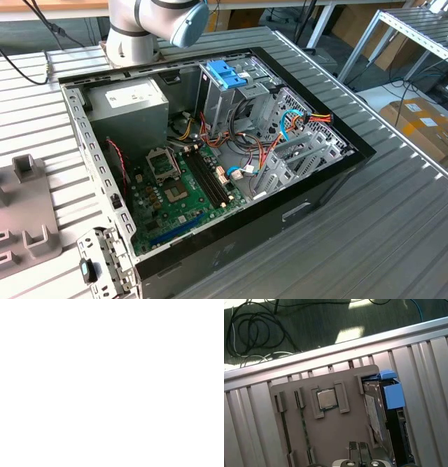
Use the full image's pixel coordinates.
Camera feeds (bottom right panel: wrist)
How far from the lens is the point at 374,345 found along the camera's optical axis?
375 mm

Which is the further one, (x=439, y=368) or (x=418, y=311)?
(x=418, y=311)

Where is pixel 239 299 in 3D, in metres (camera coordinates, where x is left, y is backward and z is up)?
(0.614, -1.233, 0.534)

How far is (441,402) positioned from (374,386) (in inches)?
8.29

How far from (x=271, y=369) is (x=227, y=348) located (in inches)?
41.20

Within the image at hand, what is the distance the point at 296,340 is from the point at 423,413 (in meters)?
1.003

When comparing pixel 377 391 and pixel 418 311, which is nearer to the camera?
pixel 377 391

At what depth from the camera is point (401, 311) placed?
1.200 m

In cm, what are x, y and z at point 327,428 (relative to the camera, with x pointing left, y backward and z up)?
(1.5, -36.6, -8.5)

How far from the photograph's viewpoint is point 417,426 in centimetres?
37.2

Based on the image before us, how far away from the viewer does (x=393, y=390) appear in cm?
21.2

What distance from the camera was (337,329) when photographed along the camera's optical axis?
1214 mm

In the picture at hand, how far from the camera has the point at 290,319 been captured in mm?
1221

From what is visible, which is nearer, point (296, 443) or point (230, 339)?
point (296, 443)

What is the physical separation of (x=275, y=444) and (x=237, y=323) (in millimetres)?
1116

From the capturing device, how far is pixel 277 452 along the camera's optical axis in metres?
0.376

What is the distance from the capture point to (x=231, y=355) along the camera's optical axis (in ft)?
4.074
